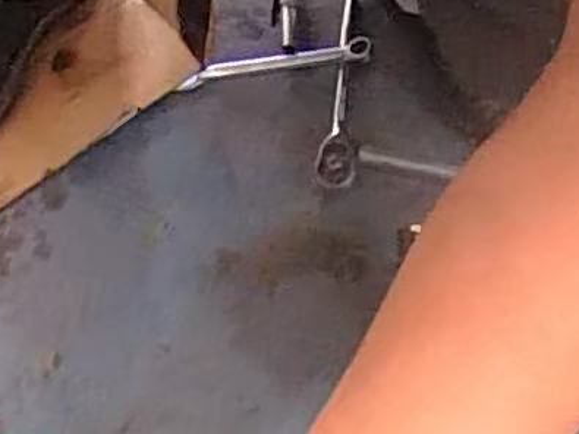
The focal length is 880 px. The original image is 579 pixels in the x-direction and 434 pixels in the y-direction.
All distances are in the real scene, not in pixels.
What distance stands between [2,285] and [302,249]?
0.216m

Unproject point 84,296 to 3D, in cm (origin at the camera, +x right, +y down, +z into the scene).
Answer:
(-14.4, 5.6, 63.1)

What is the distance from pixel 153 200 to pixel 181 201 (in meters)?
0.021

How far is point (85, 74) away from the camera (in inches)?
28.10

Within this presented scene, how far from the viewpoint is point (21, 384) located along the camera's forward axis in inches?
23.66

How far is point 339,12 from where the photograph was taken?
2.403ft

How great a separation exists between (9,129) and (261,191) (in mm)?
205

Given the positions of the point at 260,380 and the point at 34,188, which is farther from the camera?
the point at 34,188

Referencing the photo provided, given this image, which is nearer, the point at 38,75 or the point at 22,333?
the point at 22,333

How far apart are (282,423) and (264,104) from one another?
24.7 cm

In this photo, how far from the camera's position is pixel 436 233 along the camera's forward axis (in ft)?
1.038

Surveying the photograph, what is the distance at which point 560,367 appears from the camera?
273 mm

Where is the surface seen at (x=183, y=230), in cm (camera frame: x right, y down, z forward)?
(-7.8, 1.0, 65.6)

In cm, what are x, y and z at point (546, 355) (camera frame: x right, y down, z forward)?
(8.0, 4.3, 27.2)

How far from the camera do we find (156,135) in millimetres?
686

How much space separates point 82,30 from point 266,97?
0.169m

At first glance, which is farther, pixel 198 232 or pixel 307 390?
pixel 198 232

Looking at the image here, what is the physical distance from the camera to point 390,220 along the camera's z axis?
0.628 meters

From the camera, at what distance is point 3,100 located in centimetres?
69.3

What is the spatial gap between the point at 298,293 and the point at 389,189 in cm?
10.0

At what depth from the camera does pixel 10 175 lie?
26.85 inches
